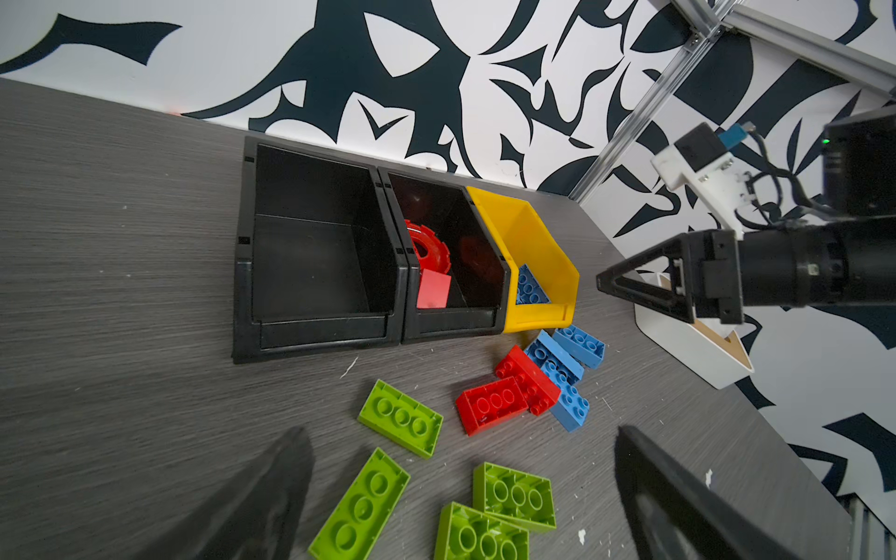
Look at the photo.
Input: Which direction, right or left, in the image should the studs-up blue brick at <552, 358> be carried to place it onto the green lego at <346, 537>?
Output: left
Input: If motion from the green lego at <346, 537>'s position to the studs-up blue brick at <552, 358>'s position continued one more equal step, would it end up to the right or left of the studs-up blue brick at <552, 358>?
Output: right
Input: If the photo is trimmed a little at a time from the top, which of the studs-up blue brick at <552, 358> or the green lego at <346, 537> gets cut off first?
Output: the studs-up blue brick
